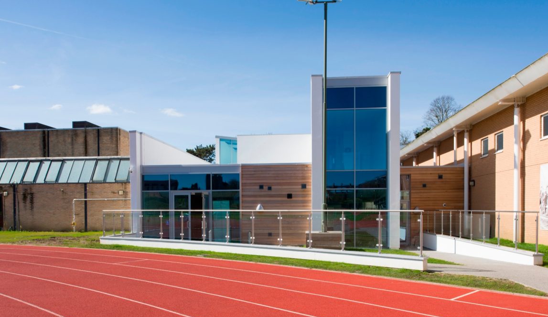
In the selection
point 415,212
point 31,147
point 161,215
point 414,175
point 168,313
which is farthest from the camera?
point 31,147

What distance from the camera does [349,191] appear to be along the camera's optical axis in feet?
74.8

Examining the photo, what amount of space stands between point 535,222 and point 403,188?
32.8 feet

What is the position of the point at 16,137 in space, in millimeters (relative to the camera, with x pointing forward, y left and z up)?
(40593, 22280, 1801)

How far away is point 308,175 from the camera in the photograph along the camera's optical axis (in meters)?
23.2

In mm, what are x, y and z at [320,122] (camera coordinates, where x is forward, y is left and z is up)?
(23134, -2287, 1740)

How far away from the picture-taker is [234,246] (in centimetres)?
1836

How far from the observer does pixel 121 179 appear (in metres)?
29.4

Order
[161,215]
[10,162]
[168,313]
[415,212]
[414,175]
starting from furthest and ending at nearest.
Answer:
[10,162]
[414,175]
[161,215]
[415,212]
[168,313]

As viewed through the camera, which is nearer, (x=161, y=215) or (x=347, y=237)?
(x=347, y=237)

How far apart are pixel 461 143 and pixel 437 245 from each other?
27.2ft

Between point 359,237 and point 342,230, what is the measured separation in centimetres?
74

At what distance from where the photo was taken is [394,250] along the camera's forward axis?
14.9m

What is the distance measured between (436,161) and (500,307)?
25.1 meters

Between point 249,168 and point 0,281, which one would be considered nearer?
point 0,281

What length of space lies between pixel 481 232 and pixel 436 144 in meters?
16.0

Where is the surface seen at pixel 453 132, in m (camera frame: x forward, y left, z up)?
(28.21, -10.62, 1.52)

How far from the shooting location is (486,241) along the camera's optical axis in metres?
17.3

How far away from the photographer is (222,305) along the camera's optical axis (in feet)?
30.1

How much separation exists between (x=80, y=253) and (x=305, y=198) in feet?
34.5

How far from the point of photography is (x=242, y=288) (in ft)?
35.8

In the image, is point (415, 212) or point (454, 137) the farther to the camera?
point (454, 137)

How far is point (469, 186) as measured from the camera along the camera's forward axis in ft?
83.0
